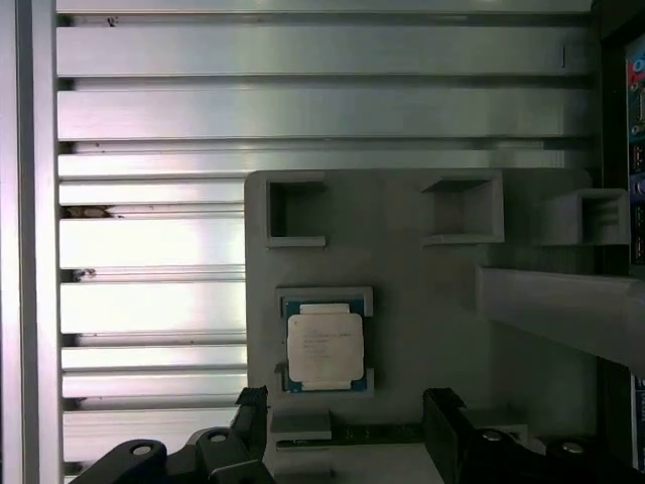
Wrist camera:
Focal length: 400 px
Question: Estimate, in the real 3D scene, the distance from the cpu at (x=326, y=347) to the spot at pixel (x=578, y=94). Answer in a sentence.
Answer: Measured point to point, the cpu at (x=326, y=347) and the spot at pixel (x=578, y=94) are 226 millimetres apart.

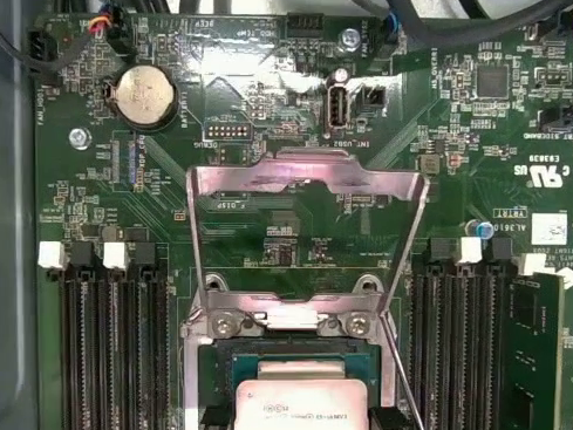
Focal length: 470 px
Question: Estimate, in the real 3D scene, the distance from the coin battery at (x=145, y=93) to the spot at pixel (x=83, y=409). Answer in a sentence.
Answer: Measured point to point, the coin battery at (x=145, y=93) and the spot at pixel (x=83, y=409) are 115 millimetres apart.

